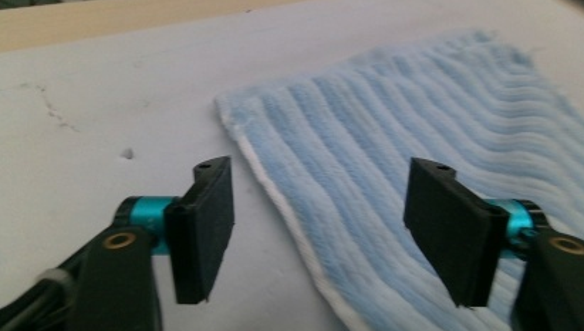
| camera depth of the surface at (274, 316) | 11.7 centimeters |
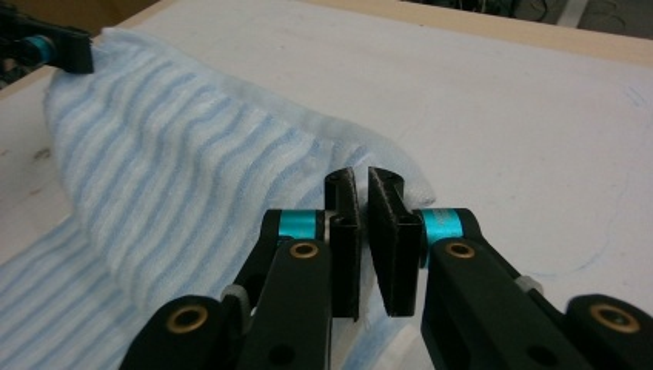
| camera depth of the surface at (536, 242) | 18.2 centimeters |
